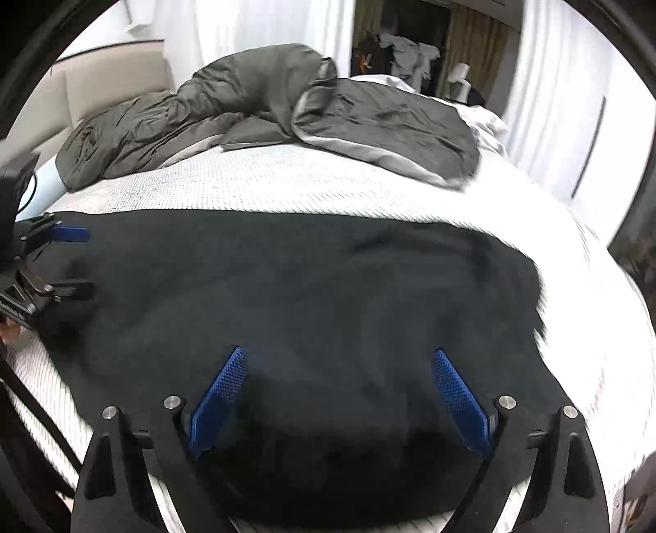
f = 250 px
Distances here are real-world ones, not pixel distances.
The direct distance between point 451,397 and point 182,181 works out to 52.7 cm.
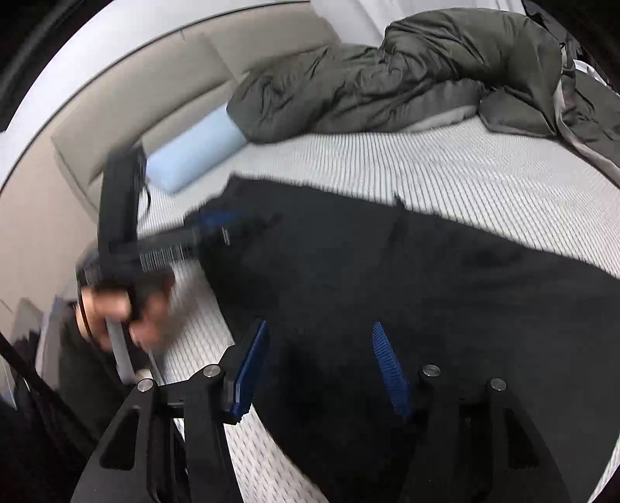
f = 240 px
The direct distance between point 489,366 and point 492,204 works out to 20.3 cm.
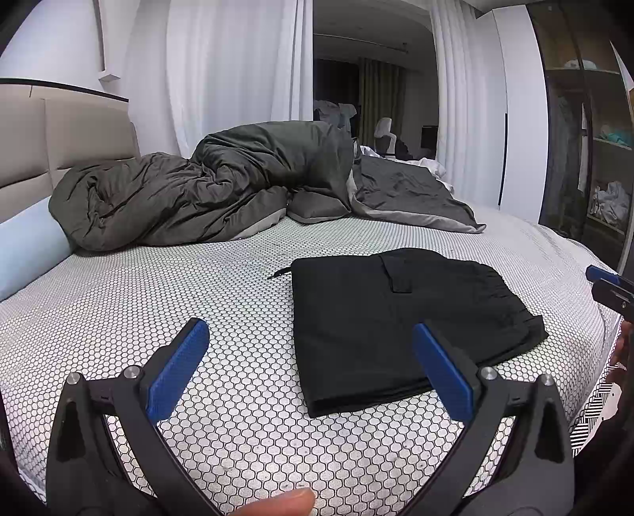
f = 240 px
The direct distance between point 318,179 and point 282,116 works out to 116.3 cm.
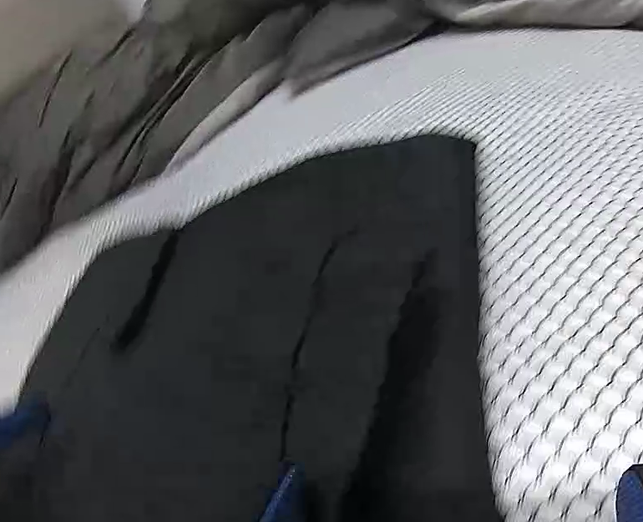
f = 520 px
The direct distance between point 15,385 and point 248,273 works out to 33.2 cm.
